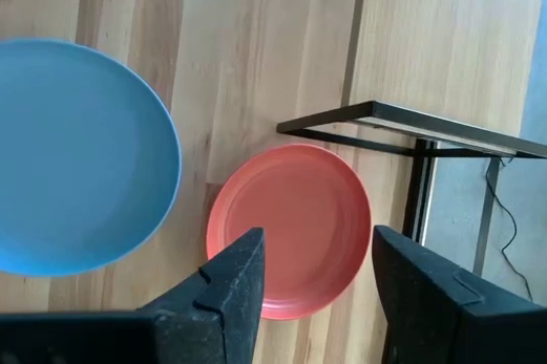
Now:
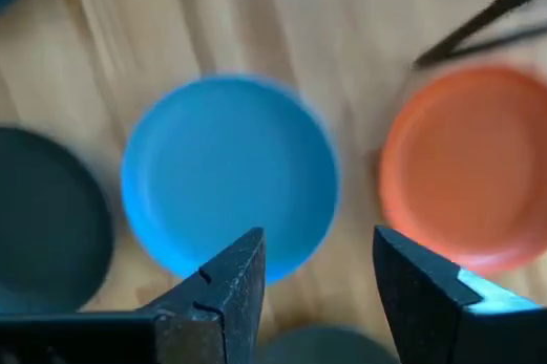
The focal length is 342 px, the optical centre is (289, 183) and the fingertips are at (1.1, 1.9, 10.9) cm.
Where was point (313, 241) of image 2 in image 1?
[127, 243]
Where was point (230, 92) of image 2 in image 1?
[91, 68]
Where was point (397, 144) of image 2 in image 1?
[237, 186]
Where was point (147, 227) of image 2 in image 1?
out of view
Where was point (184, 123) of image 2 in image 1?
[24, 77]
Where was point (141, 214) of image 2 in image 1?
out of view
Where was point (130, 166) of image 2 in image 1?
out of view
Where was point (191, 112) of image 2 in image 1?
[34, 70]
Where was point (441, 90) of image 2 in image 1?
[289, 155]
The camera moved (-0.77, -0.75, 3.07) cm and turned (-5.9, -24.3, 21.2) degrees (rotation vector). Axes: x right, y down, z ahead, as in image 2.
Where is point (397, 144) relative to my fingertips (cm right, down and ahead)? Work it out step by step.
Match in image 1: (237, 186)
Lens distortion: small
With the camera's turn undone = (237, 186) rotated by (5.9, 24.3, -21.2) degrees = (380, 142)
Disparity in x = 380 − 397 = -17 px
Pixels from centre = 380 − 289 = 91 px
Depth = (focal length × move right − pixels from centre × move ahead) / disparity = (342 × (-0.77) − 91 × 3.07) / (-17) = (-263.34 − 279.37) / (-17) = -542.71 / (-17) = 31.9 cm
Right of the camera = (x − centre x) × depth / focal length = (397 − 289) × 31.9 / 342 = 10.1 cm
Down from the camera = (y − centre y) × depth / focal length = (144 − 183) × 31.9 / 342 = -3.6 cm
Offset = (right, down, depth) − fingertips = (10.1, -3.6, 31.9) − (1.1, 1.9, 10.9) = (9.0, -5.5, 21.0) cm
Between the fingers? no
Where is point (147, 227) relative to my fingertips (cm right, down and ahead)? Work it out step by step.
Match in image 1: out of view, so can't triangulate
Estimated depth ≈ 32.5 cm
Right of the camera = (x − centre x) × depth / focal length = (147 − 289) × 32.5 / 342 = -13.5 cm
Down from the camera = (y − centre y) × depth / focal length = (227 − 183) × 32.5 / 342 = 4.2 cm
Offset = (right, down, depth) − fingertips = (-13.5, 4.2, 32.5) − (1.1, 1.9, 10.9) = (-14.6, 2.3, 21.6) cm
Between the fingers? no
